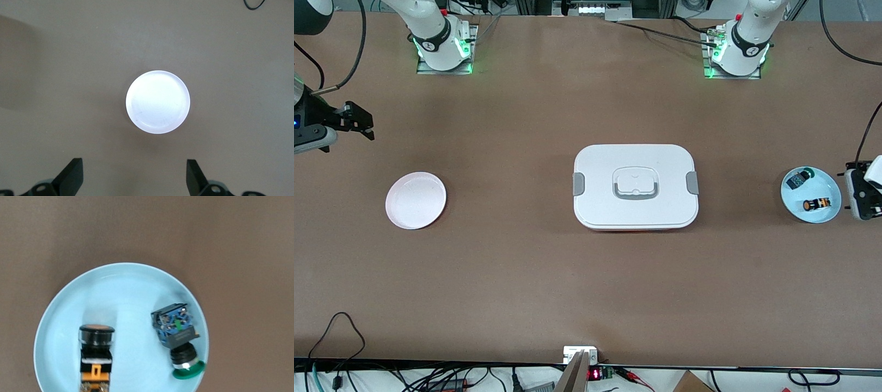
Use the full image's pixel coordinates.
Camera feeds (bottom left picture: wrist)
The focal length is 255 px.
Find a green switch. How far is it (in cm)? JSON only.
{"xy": [180, 341], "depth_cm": 26.5}
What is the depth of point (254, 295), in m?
0.321
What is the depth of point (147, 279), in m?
0.269
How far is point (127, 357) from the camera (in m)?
0.283
